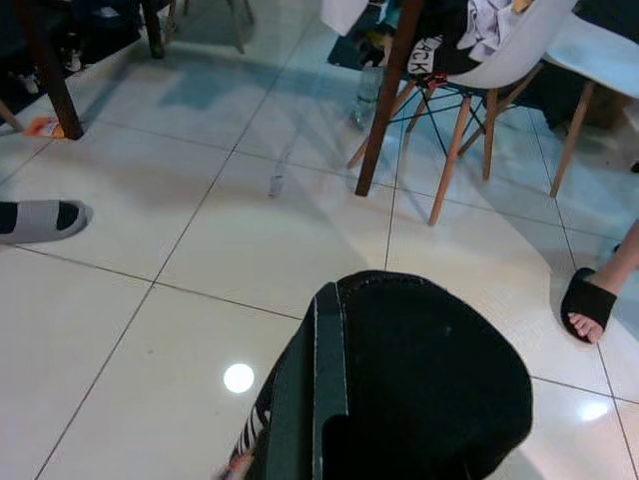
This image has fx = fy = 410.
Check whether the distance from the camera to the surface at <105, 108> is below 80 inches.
Yes
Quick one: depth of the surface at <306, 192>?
The camera is 1218 millimeters from the surface at <306, 192>.
